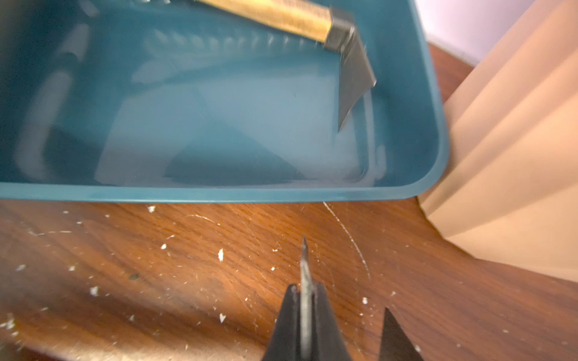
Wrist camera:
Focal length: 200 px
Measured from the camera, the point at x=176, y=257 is 7 in away.
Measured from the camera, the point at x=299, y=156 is 8 in away.
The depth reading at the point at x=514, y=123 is 4 in.
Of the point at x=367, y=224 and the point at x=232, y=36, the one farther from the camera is the point at x=232, y=36.
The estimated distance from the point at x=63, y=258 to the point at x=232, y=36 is 10 in.
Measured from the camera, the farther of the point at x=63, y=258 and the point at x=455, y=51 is the point at x=455, y=51.
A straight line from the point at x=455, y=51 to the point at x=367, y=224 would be 11 in long.
